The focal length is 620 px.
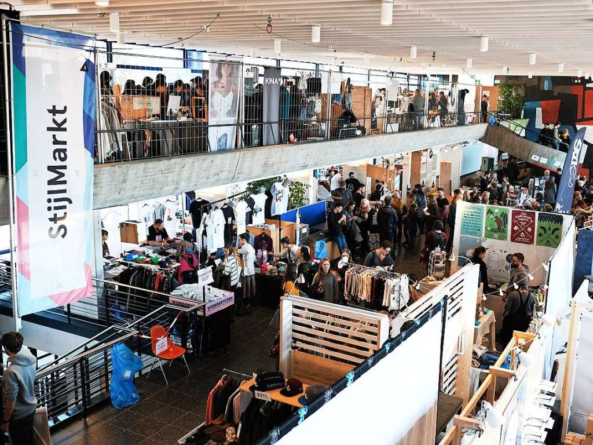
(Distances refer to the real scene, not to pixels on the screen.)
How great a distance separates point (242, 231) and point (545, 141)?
1708cm

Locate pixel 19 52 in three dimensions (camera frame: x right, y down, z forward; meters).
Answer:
(-2.36, -1.45, 5.30)

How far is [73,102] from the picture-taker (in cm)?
582

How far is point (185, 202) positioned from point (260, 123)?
13.6ft

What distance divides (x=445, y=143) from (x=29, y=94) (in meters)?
14.9

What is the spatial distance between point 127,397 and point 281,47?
34.5 ft

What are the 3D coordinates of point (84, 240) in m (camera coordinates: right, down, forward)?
(-2.09, 0.18, 6.13)

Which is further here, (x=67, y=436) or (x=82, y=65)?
(x=67, y=436)

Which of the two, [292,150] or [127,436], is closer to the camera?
[127,436]

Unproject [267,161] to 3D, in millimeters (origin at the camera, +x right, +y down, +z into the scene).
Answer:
(-499, -1033, 10609)

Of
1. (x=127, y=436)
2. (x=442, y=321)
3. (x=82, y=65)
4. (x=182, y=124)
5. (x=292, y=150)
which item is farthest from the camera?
(x=292, y=150)

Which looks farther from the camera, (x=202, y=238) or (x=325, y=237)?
(x=325, y=237)

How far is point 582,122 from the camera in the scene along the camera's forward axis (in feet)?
89.9

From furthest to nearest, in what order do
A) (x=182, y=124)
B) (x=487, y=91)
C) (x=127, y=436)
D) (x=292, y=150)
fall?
(x=487, y=91), (x=292, y=150), (x=182, y=124), (x=127, y=436)

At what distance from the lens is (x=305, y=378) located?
512 cm

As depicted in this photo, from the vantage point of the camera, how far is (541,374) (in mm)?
5957

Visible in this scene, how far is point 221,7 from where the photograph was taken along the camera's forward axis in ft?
30.0

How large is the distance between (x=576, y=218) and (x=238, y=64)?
28.0 feet

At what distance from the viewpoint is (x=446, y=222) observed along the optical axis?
15086 millimetres

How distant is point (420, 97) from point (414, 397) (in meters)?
13.9

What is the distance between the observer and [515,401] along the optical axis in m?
4.43

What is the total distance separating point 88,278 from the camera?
618 centimetres

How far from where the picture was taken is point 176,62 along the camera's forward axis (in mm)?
16109
